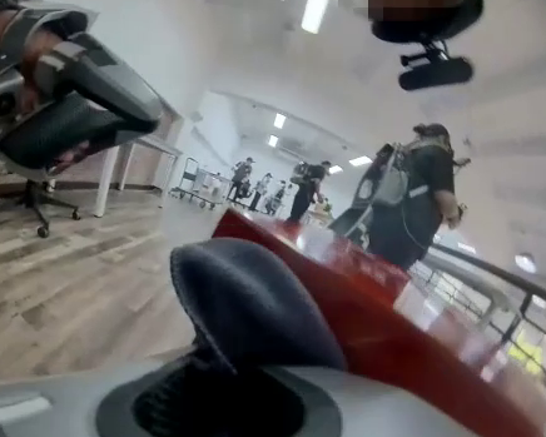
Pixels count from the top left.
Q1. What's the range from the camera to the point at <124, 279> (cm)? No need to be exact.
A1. Close to 66 centimeters.

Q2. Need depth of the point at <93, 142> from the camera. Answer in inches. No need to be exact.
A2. Approximately 4 inches.

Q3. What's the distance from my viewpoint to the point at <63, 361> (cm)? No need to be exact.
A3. I'd estimate 20 centimeters.

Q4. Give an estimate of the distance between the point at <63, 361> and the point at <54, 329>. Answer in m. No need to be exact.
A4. Best guess: 0.12 meters.

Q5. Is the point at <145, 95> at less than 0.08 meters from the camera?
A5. No.

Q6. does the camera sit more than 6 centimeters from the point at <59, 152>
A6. Yes.

